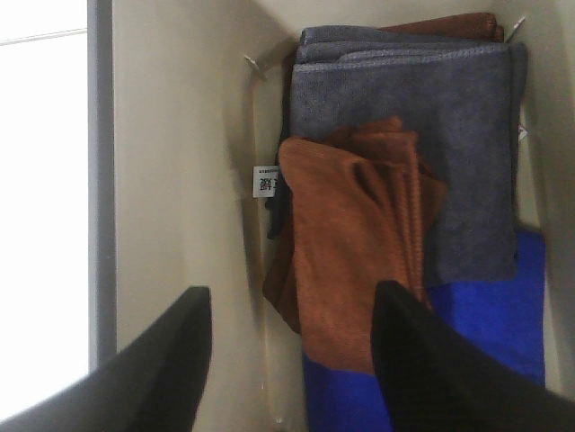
1. I'm aiming for the folded grey-blue towel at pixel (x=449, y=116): left or right from here?
Easy: right.
2. Sideways move to line up with the small white label, please. Give it in centimetres.
Close to 1.5 centimeters to the left.
3. How far to go forward till I'm level with the folded grey-blue towel? Give it in centimetres.
21.1 centimeters.
4. Quick sanity check: is the bright blue cloth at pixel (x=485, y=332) closer than 40 centimeters to the end effector tips? (yes/no)
Yes.
